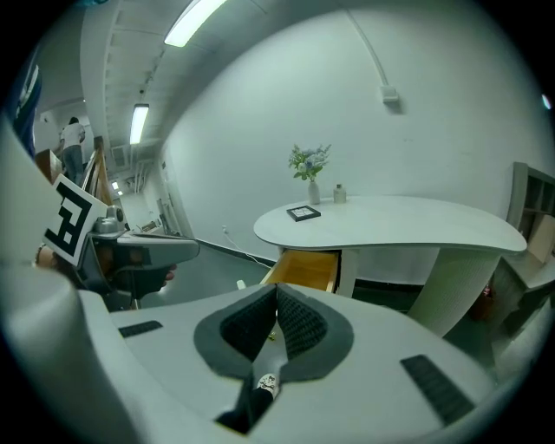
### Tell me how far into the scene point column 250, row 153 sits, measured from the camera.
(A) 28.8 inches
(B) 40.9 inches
(B) 40.9 inches

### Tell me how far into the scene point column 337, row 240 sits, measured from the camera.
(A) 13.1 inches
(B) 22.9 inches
(A) 13.1 inches

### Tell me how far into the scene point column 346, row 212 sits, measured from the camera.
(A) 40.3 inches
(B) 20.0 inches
(B) 20.0 inches

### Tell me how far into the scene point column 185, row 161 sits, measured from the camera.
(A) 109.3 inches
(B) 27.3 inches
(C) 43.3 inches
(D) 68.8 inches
(D) 68.8 inches

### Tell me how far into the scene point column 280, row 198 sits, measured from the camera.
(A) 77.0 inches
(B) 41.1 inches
(B) 41.1 inches

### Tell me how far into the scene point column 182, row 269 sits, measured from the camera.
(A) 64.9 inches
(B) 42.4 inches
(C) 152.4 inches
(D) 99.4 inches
(A) 64.9 inches

